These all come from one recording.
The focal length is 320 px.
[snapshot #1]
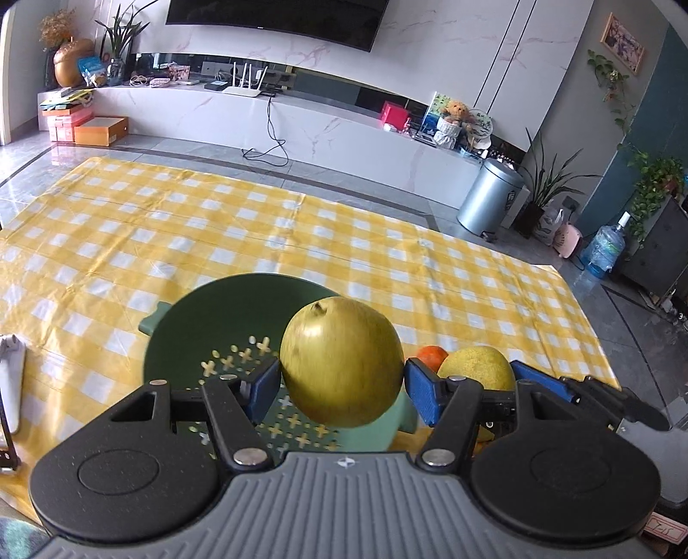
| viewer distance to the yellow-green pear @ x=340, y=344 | 12 cm. |
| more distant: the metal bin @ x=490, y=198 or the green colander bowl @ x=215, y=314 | The metal bin. |
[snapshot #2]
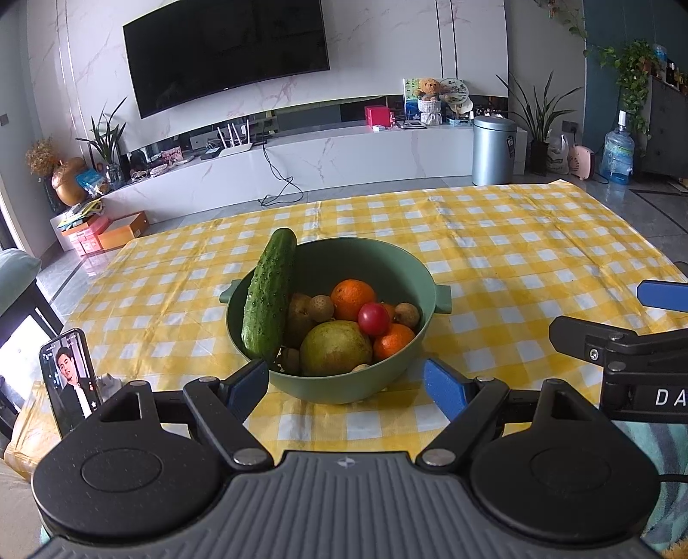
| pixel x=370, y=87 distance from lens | 166 cm. |
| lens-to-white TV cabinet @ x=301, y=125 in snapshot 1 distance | 152 cm. |
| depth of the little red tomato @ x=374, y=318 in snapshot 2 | 28 cm. |
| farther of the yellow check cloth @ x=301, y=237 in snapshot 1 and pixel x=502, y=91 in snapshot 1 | Pixel x=502, y=91 in snapshot 1. |
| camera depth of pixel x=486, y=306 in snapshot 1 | 49 cm. |
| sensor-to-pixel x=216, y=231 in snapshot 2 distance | 61 cm. |
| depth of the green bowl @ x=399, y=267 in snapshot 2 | 34 cm. |
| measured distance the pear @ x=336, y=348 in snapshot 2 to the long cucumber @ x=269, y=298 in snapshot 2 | 7 cm. |
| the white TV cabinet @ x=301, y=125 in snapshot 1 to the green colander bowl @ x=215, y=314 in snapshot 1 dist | 152 cm. |
